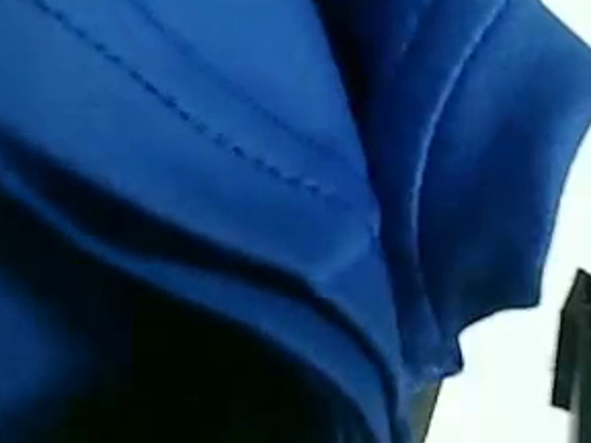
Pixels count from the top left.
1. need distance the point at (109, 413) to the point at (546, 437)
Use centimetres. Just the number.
16.9
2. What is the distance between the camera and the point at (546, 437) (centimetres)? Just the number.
24.3
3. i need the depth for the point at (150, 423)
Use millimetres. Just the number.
101
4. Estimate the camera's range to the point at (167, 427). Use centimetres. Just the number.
10.1
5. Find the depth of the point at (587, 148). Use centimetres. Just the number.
24.8
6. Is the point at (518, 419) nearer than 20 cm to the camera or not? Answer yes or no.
no
